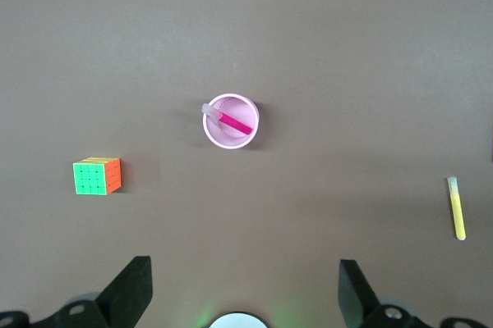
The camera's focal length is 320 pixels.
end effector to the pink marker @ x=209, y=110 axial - 34.9 centimetres.
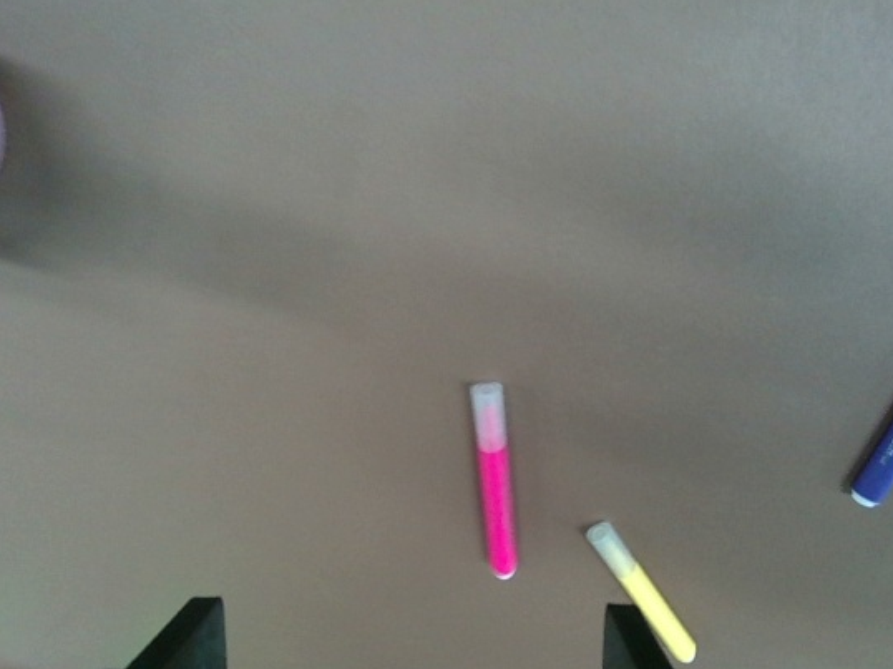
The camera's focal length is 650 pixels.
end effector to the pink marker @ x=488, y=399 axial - 17.2 centimetres.
